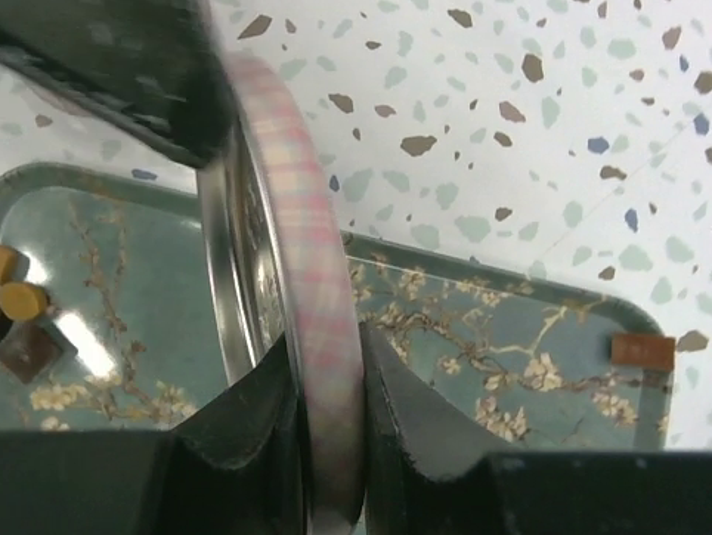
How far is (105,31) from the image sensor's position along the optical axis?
0.296ft

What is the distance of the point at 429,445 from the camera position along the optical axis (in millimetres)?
73

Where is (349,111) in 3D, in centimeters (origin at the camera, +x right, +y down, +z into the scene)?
(-0.5, -10.5, 39.2)

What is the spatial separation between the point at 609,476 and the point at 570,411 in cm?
37.3

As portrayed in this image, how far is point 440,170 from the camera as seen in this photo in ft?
1.290

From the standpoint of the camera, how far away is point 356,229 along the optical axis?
0.382 metres

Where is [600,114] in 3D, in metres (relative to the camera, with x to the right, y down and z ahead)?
(0.172, -0.108, 0.412)

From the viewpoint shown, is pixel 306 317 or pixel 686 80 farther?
pixel 686 80

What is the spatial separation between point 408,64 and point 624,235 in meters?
0.189

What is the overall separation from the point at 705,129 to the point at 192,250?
36.9 cm

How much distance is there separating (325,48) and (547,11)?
0.163 metres

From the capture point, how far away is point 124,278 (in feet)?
1.166

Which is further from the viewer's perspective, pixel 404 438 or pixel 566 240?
pixel 566 240

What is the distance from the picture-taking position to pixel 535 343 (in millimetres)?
380

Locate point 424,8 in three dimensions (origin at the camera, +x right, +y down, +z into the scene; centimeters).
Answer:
(4.8, -18.2, 40.8)

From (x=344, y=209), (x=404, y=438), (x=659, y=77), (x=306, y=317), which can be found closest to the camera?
(x=404, y=438)

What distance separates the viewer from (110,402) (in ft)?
1.129

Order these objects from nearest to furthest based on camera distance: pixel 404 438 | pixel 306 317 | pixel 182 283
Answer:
pixel 404 438 < pixel 306 317 < pixel 182 283

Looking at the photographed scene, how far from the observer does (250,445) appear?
0.073 meters

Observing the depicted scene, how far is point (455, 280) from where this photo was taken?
37.9cm

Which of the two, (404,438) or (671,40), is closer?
(404,438)

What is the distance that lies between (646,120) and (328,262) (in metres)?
0.394

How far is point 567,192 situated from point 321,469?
1.143 feet
